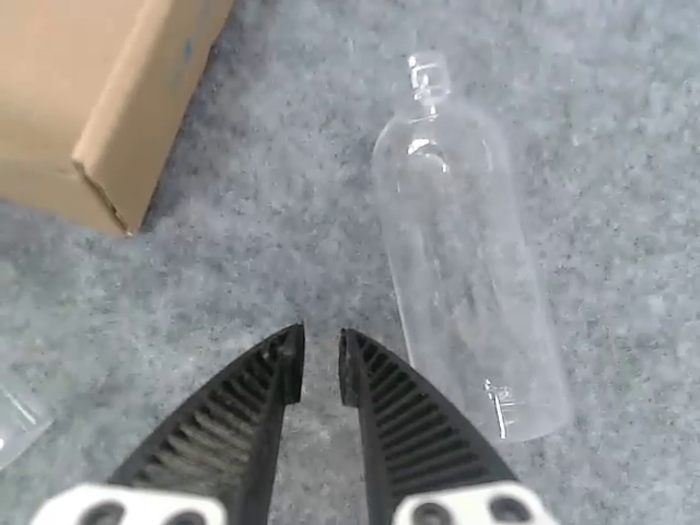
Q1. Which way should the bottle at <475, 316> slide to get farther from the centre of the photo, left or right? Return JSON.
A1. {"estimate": "right"}

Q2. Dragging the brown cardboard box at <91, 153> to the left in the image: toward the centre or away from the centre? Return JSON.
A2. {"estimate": "away from the centre"}

